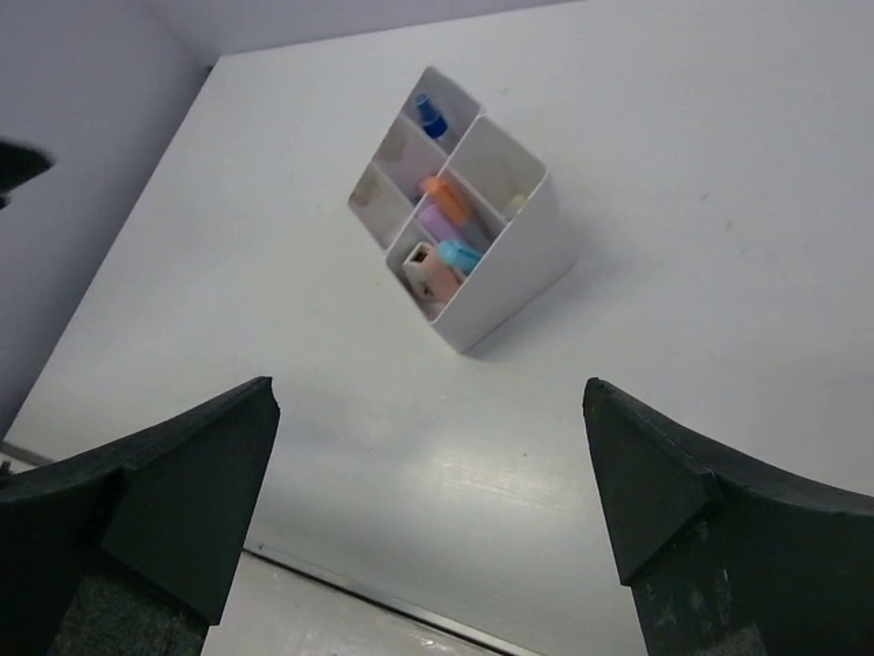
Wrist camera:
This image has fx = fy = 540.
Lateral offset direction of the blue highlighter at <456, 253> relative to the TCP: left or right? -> Right
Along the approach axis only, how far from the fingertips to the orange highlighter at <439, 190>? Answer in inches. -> Approximately 11.5 in
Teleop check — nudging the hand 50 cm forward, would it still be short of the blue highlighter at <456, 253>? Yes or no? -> No
